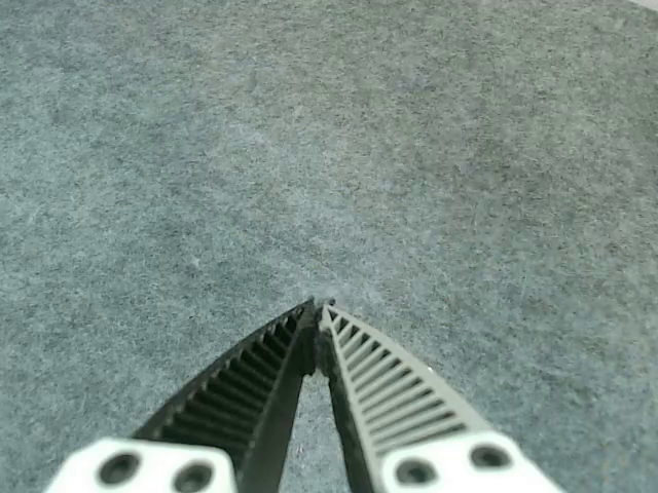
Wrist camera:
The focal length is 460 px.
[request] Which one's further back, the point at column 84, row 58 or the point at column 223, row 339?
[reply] The point at column 84, row 58
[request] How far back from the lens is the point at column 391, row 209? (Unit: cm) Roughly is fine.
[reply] 25 centimetres
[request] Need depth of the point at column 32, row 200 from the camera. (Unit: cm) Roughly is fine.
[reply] 24 centimetres
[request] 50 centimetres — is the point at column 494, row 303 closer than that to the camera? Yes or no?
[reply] Yes
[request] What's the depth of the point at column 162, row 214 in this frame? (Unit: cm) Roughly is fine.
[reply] 24 centimetres
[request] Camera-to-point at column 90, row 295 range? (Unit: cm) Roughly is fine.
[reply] 22 centimetres
